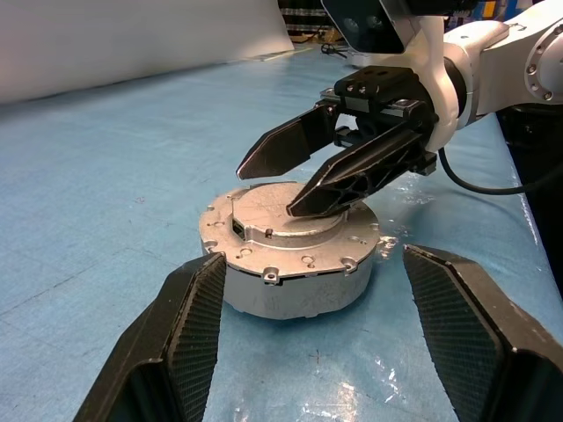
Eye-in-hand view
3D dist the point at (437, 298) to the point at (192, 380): 6.1 cm
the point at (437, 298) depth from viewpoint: 8.5 cm
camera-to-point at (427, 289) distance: 9.3 cm
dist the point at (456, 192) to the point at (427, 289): 22.4 cm
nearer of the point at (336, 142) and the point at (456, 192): The point at (336, 142)
